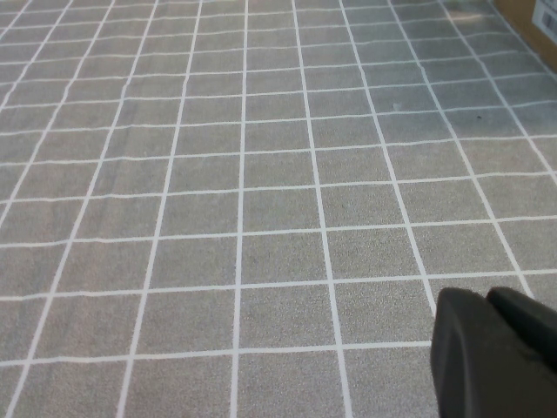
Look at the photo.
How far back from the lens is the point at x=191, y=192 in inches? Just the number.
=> 13.3
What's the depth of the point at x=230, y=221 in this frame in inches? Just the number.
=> 12.5
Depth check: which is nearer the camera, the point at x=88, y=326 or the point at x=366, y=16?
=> point at x=88, y=326
